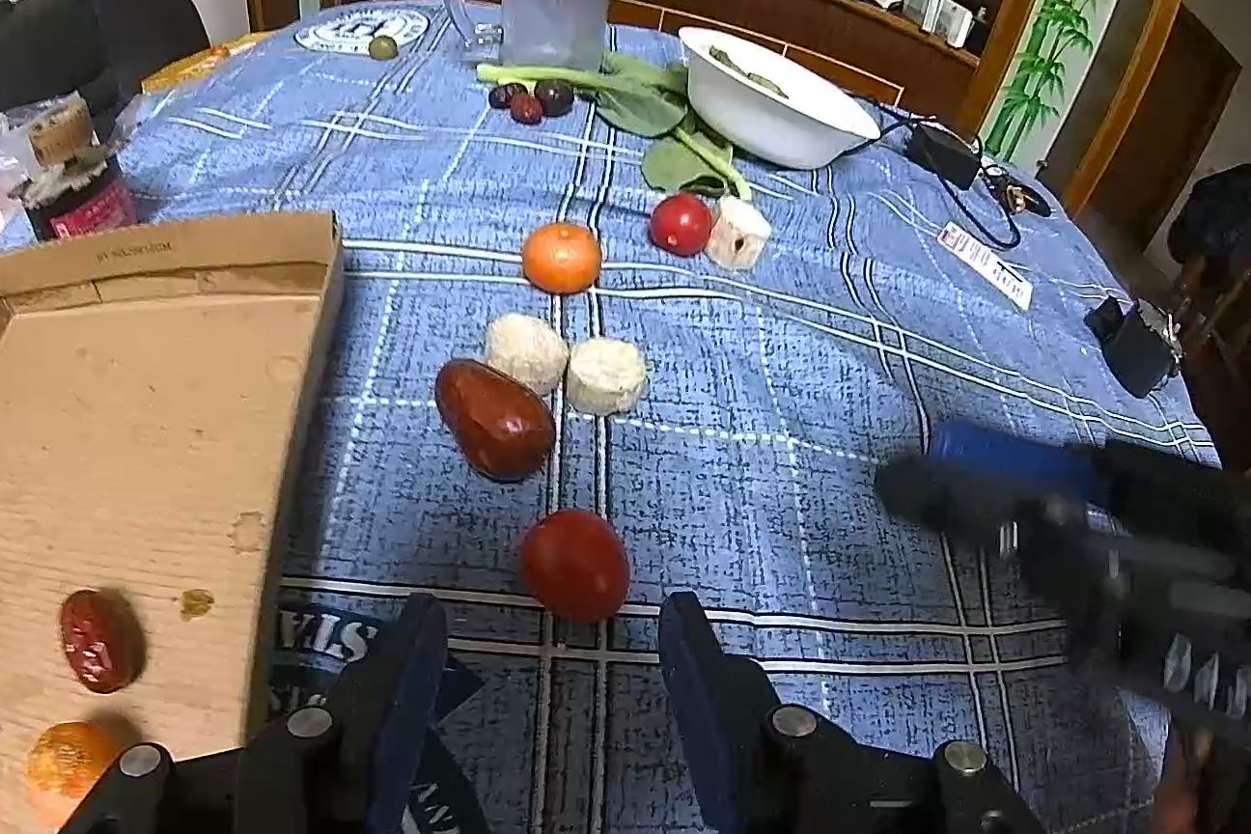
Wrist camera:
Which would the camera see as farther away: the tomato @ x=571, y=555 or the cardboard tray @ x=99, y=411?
cardboard tray

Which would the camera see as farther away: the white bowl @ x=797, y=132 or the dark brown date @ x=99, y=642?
white bowl

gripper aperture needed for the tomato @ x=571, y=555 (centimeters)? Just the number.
2.9

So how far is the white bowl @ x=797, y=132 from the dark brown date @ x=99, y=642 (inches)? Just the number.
16.1

